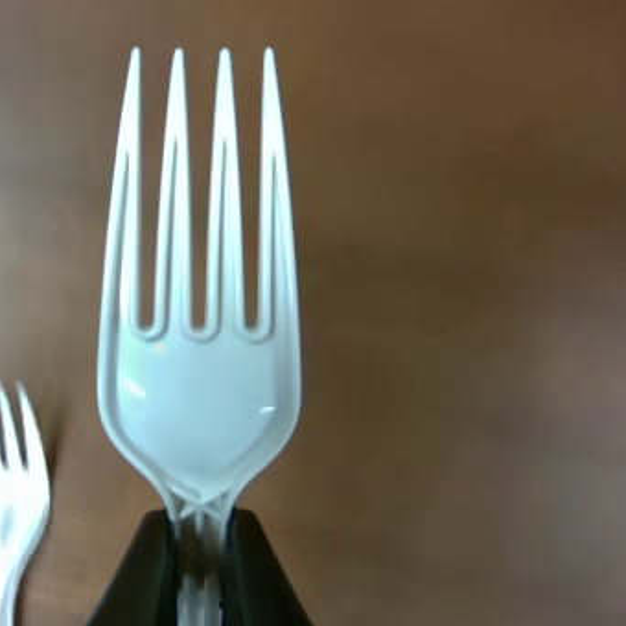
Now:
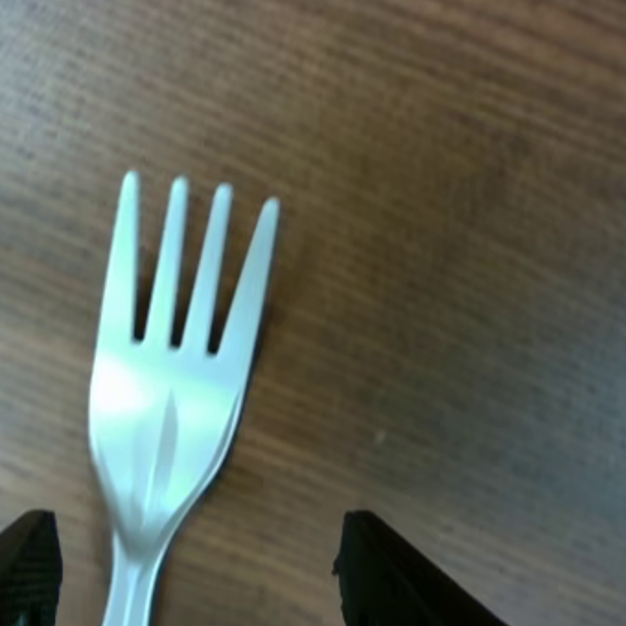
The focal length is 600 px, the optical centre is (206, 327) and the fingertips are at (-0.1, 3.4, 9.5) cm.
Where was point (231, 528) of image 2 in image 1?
[58, 577]
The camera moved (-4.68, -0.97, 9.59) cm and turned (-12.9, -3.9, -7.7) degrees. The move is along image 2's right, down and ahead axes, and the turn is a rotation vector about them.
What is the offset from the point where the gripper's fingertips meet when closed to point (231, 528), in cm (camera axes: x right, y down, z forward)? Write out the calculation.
Match in image 1: (58, 577)
Lens distortion: small
With the camera's turn undone = (58, 577) rotated by (12.9, 3.9, 7.7) degrees = (87, 410)
Parallax in x = 87 − 231 = -144 px
Pixels from centre = 87 − 206 = -119 px
Depth = (focal length × move right − pixels from centre × move ahead) ÷ parallax = (600 × (-4.68) − (-119) × 9.59) ÷ (-144) = (-2808 − (-1141.21)) ÷ (-144) = -1666.79 ÷ (-144) = 11.6 cm
Right of the camera = (x − centre x) × depth ÷ focal length = (231 − 206) × 11.6 ÷ 600 = 0.5 cm
Down from the camera = (y − centre y) × depth ÷ focal length = (528 − 327) × 11.6 ÷ 600 = 3.9 cm
From the fingertips = (right, down, depth) − fingertips = (0.5, 3.9, 11.6) − (-0.1, 3.4, 9.5) = (0.6, 0.5, 2.1) cm
Between the fingers? no
